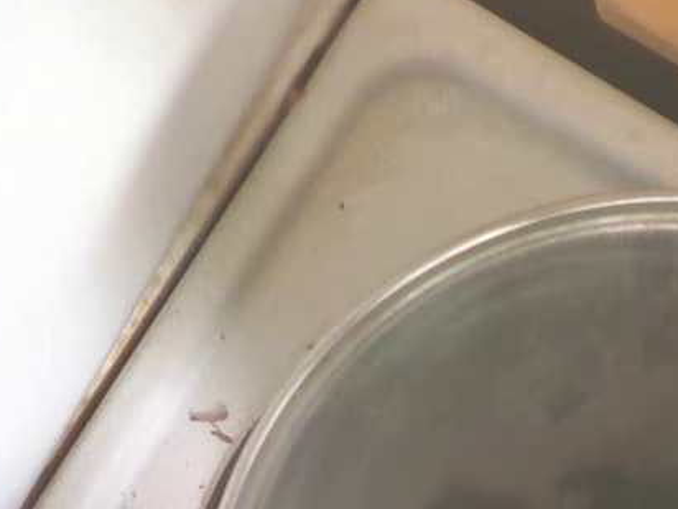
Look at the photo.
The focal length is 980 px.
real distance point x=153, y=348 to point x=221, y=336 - 1.6 cm
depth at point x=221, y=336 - 23.9 cm
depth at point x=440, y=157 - 23.5 cm
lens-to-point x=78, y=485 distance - 24.0 cm
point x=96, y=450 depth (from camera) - 23.9 cm
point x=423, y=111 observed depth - 23.6 cm
